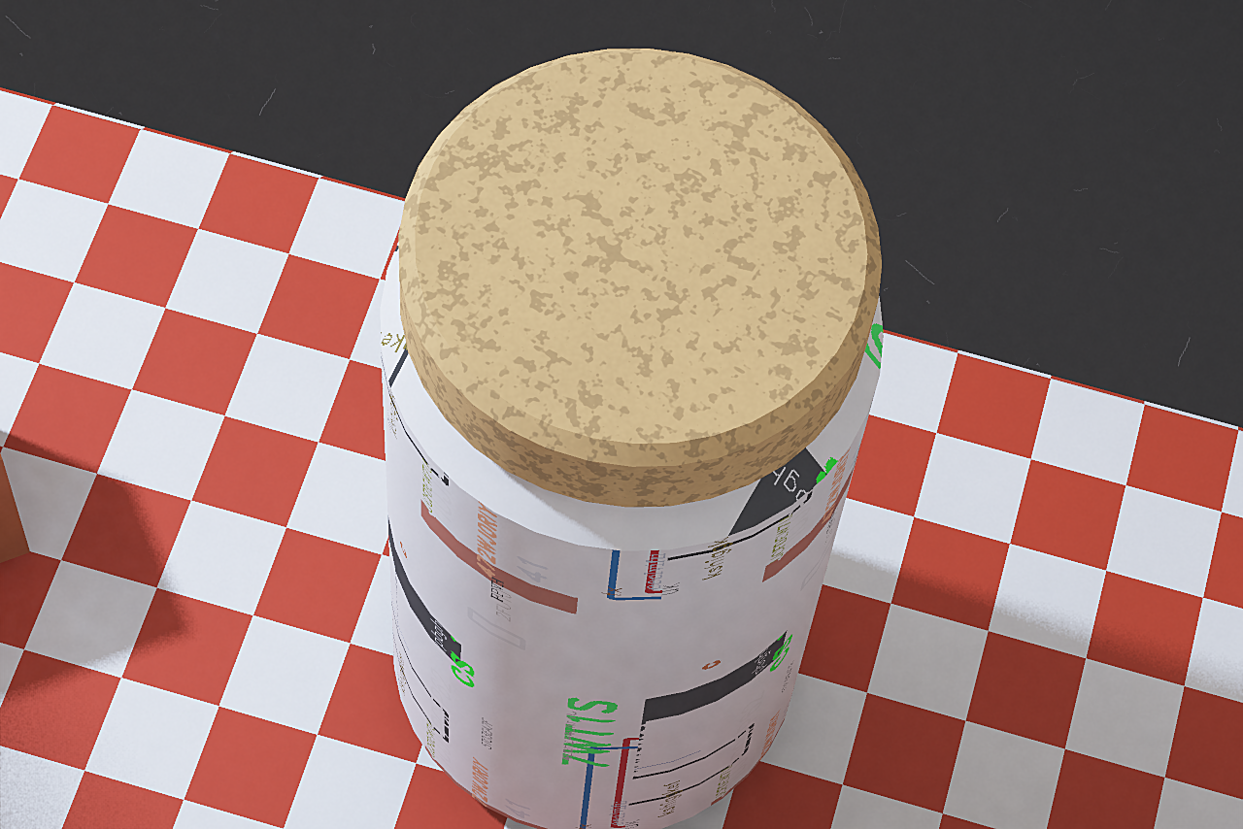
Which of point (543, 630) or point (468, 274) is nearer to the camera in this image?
point (468, 274)

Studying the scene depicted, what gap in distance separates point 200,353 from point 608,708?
0.404 ft

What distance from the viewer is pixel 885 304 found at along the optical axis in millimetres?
1527

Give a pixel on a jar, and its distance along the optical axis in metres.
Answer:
(620, 429), 0.347 metres

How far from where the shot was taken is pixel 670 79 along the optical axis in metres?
0.370

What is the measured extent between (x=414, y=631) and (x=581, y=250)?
8.8 centimetres

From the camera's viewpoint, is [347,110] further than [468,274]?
Yes

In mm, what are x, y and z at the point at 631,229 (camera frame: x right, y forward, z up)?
(1, 360, 22)

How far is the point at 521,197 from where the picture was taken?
0.361 meters

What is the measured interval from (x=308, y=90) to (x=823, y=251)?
123.2cm

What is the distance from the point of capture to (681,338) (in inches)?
13.91

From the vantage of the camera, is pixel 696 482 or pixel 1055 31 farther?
pixel 1055 31

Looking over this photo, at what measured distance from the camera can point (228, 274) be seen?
1.655 feet

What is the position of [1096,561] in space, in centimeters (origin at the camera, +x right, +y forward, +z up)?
(7.8, 48.8, -2.4)

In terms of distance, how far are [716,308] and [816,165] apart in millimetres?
24

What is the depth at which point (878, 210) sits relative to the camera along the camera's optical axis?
5.093 feet

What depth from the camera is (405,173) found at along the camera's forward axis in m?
1.548

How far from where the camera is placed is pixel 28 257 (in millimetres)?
504
